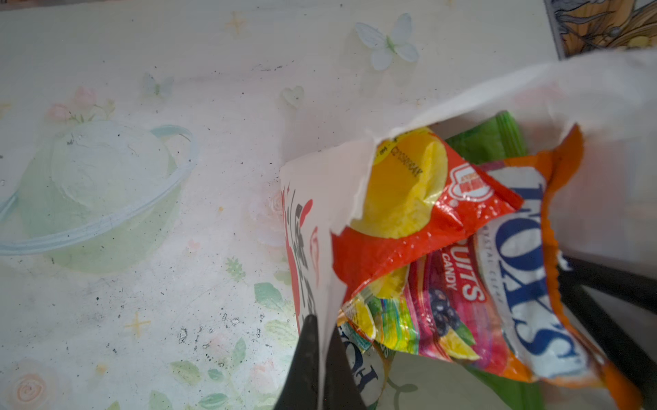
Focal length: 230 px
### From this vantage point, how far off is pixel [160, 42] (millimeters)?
Roughly 339 mm

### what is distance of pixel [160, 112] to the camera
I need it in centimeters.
Roughly 33.2 cm

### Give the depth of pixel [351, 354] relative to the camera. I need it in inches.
Roughly 8.1 in

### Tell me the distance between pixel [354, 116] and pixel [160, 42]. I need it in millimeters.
Roughly 305 mm

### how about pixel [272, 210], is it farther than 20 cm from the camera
Yes

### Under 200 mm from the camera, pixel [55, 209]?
No

